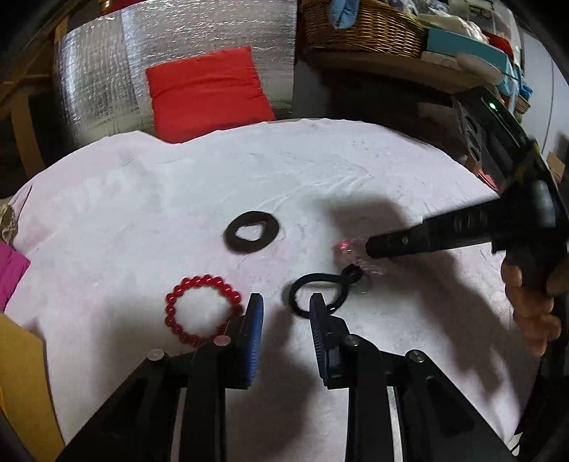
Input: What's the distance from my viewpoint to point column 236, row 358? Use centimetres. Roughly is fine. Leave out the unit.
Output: 7
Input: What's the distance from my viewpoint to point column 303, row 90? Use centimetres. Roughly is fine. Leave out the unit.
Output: 85
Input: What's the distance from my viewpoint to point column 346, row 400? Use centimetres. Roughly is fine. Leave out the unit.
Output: 10
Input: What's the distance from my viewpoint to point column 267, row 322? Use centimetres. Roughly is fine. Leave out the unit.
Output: 15
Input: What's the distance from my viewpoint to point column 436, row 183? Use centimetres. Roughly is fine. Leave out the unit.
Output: 30
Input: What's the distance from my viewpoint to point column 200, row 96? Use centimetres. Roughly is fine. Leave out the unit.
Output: 54
